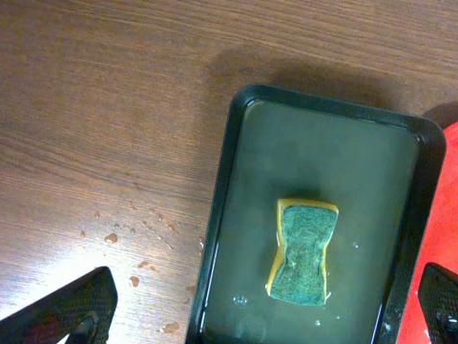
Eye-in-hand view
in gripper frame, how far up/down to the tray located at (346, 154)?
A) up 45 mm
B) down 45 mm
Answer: B)
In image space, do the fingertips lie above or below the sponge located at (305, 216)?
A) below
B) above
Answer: A)
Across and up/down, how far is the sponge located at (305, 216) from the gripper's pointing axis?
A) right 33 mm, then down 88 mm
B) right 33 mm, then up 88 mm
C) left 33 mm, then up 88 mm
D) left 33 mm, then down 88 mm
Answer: A)
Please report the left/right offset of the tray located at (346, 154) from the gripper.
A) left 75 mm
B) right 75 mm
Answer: B)
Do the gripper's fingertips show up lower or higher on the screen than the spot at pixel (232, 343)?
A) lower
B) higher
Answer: B)
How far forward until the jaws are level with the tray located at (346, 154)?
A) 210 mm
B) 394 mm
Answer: A)
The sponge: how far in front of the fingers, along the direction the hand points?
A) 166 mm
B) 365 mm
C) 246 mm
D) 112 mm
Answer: A)
